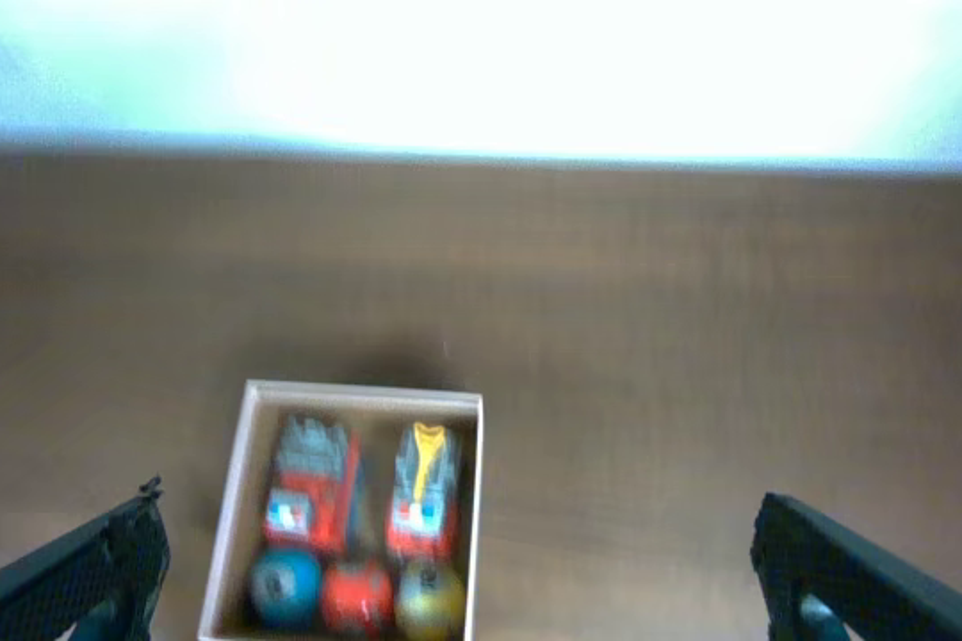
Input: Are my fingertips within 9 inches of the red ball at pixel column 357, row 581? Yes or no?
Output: no
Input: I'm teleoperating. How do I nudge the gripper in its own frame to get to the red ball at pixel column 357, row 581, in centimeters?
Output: Move 7.1 centimeters left, 30.3 centimeters down and 25.3 centimeters forward.
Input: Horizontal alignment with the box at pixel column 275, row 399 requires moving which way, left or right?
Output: Left, no doubt.
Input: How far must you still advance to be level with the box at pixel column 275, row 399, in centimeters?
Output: 34.4 centimeters.
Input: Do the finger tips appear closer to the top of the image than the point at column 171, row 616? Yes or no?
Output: Yes.
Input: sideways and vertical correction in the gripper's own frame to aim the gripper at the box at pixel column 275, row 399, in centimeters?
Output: To center the box at pixel column 275, row 399 on the tool axis, the gripper moves 14.6 centimeters left and 19.4 centimeters down.
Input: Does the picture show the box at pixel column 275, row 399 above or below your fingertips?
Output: The box at pixel column 275, row 399 appears above the fingertips in the picture.
